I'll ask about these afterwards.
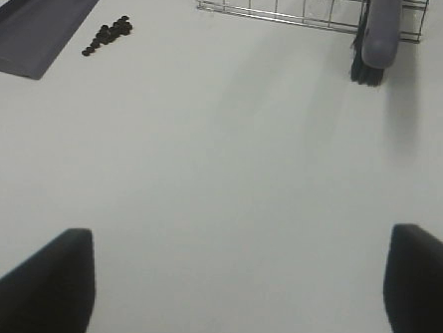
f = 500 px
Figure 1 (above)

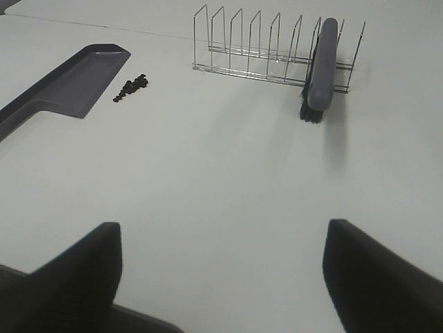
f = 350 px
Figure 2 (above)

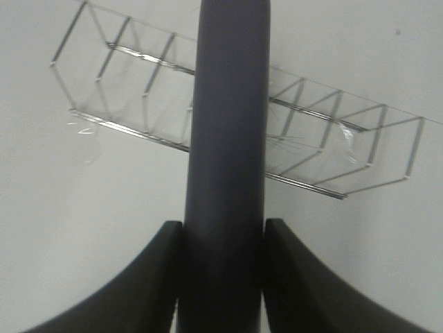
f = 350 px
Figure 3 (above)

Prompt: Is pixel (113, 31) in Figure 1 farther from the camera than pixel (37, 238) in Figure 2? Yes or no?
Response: yes

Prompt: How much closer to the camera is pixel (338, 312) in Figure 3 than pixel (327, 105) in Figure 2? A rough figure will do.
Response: 0.32 metres

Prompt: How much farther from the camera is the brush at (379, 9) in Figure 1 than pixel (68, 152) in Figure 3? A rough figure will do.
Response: 0.08 metres

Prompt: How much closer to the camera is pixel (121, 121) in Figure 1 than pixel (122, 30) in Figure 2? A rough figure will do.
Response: 0.26 metres

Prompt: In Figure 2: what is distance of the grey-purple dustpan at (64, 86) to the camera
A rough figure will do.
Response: 0.63 metres

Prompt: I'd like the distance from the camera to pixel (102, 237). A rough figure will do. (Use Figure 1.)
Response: 0.43 metres

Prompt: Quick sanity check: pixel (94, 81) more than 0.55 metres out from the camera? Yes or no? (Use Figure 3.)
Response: no

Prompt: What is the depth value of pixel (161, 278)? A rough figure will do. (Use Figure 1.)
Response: 0.40 metres

